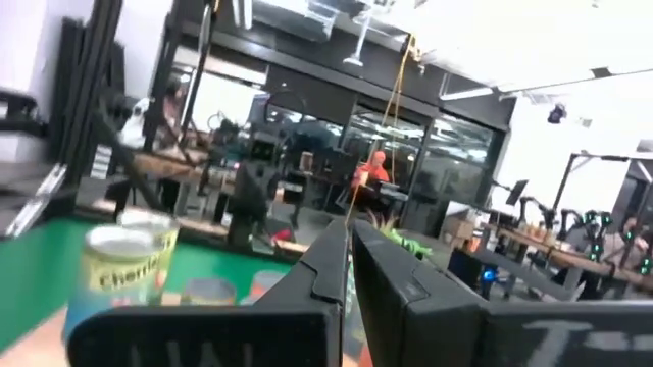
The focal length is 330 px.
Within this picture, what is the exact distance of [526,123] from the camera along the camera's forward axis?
4.580 meters

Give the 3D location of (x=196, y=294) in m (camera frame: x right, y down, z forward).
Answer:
(-0.156, 0.138, 0.403)

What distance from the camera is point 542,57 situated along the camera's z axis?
3.614m

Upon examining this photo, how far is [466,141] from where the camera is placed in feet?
15.560

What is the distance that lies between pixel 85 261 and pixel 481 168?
5.188 metres

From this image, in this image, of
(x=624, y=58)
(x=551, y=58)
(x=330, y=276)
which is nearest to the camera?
(x=330, y=276)

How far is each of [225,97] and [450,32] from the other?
2.560m

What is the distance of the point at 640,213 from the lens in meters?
3.245

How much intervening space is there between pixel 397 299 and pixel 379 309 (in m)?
0.015

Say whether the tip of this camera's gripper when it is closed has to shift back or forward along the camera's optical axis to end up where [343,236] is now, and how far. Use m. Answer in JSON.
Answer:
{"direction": "back", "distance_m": 0.018}

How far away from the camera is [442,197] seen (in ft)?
15.647

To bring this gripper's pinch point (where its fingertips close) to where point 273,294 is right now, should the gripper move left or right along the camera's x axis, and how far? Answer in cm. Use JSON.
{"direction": "left", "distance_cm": 2.0}

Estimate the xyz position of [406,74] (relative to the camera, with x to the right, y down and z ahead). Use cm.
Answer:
(112.4, -145.0, 452.0)

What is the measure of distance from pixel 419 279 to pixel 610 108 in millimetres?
5612

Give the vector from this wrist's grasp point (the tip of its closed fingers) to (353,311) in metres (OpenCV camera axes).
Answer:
(0.027, 0.151, 0.321)

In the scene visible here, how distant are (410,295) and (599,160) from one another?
4.738 m

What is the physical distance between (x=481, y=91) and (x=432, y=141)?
101.4cm

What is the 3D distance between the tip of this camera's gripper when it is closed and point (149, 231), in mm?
333

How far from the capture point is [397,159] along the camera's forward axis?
4.563 metres

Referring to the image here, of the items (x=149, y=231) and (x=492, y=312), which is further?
(x=149, y=231)

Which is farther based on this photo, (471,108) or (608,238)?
(471,108)

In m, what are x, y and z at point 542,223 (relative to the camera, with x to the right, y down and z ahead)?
(2.203, 0.432, 3.322)

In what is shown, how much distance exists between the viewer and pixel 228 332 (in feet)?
0.117

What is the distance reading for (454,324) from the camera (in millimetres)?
42

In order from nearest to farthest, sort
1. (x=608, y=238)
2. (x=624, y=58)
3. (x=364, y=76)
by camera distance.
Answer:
(x=608, y=238) → (x=624, y=58) → (x=364, y=76)

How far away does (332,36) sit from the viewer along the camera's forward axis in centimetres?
425.1

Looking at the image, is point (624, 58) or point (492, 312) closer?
point (492, 312)
